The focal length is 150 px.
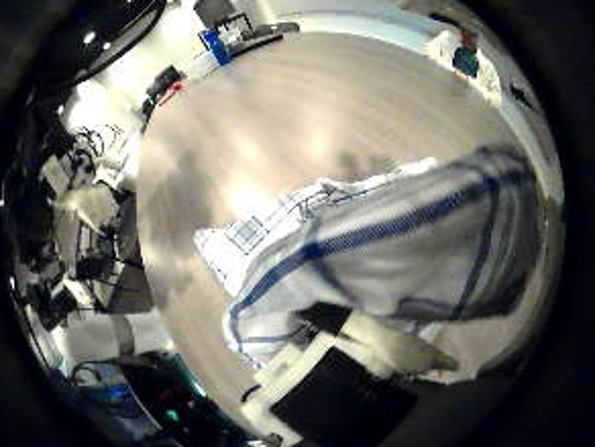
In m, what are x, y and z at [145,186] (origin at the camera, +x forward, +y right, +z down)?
(0.309, -0.437, -0.105)

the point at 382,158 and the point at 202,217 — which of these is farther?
the point at 202,217

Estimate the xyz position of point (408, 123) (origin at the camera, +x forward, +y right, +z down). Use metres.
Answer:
(0.204, 0.200, -0.171)

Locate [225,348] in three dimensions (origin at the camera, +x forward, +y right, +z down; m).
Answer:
(0.162, -0.096, 0.175)

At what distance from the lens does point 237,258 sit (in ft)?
0.511

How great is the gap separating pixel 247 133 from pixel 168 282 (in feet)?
1.049

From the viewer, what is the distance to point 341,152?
0.211 metres

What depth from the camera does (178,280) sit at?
204 millimetres

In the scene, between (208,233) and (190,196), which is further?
(190,196)

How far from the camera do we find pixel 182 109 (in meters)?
0.414

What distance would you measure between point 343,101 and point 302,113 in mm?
87

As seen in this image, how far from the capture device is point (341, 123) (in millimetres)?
228

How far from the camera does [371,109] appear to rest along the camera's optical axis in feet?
0.744

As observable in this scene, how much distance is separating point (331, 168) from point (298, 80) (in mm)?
300

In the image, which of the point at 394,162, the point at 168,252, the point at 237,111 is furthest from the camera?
the point at 237,111

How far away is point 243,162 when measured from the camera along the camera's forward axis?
0.795 ft

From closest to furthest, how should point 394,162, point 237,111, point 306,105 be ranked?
point 394,162 → point 306,105 → point 237,111

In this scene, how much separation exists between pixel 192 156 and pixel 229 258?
0.934 feet

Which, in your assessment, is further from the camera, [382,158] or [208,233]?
[382,158]

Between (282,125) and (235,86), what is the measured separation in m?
0.325

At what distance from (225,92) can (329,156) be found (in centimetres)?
44.4

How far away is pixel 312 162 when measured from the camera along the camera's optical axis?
0.215 m

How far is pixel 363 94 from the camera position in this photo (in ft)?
0.795
